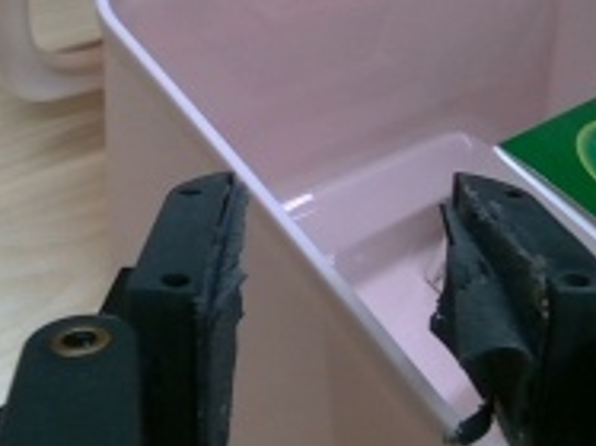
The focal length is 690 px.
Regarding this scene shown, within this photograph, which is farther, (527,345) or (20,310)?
(20,310)

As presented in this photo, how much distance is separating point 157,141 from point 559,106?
0.22 meters

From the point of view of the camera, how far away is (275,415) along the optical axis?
6.45 inches

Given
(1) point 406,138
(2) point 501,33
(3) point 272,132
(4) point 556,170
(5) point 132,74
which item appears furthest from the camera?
(1) point 406,138

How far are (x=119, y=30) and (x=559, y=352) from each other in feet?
0.40

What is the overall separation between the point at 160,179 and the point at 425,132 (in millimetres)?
188

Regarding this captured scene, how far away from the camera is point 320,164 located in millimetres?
302

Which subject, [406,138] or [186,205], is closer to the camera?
[186,205]

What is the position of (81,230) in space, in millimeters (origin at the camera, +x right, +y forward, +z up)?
(-86, 274, -3)

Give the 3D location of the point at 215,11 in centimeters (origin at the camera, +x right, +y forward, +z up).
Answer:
(-2.5, 20.5, 6.4)

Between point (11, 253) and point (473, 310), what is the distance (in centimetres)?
21.6

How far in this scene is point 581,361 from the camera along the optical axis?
0.255 ft

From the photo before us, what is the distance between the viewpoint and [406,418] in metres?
0.12

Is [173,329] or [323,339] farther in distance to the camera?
[323,339]

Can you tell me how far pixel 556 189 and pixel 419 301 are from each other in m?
0.08

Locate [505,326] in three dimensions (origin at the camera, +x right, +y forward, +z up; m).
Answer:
(0.025, 0.084, -0.012)

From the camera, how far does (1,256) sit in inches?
10.18

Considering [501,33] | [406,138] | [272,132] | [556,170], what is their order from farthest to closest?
[406,138]
[501,33]
[272,132]
[556,170]

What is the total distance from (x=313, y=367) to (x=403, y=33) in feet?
0.56

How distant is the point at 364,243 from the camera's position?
29.5cm

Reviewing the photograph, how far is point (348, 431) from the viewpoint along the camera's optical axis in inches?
5.47

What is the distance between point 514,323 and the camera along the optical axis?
0.08 meters

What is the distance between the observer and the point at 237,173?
0.378ft
